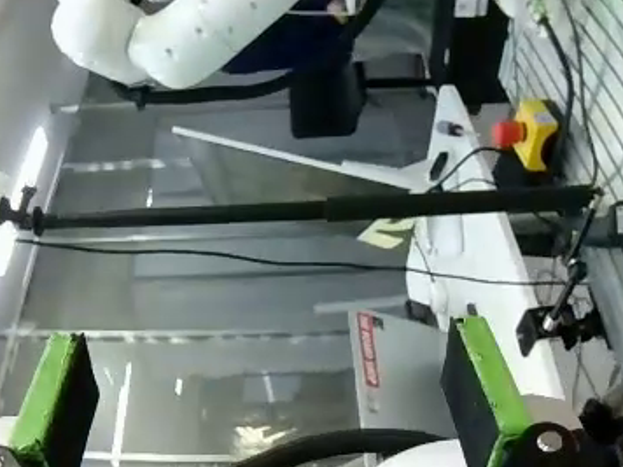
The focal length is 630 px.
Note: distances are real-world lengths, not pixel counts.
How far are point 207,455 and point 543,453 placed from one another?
9.612 feet

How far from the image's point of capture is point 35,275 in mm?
3181

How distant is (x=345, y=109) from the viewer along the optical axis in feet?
11.41

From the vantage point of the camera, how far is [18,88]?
10.542 feet

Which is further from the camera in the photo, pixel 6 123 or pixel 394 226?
pixel 6 123

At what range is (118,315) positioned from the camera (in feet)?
10.22

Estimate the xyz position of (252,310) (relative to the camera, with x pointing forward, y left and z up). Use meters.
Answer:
(3.233, 0.295, -0.395)

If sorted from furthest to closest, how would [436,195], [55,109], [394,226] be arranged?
[55,109]
[394,226]
[436,195]

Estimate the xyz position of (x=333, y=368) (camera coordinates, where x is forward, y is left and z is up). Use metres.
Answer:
(3.114, -0.116, -0.667)

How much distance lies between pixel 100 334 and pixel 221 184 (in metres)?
2.26

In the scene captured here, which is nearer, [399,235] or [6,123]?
[399,235]

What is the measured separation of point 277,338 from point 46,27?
2403mm

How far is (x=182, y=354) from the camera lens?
3.06 metres

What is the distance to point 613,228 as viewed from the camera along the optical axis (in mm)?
685

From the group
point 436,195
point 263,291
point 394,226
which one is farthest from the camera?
point 263,291

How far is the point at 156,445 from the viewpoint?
2805mm

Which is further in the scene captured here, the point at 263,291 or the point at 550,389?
the point at 263,291

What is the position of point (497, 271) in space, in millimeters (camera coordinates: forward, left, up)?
(904, -272, -58)

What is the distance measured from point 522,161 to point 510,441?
85.7 cm

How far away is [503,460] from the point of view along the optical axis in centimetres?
10.4

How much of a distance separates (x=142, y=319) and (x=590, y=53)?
2.74m

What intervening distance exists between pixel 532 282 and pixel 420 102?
3.06 m

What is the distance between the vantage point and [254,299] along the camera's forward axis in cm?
327.0
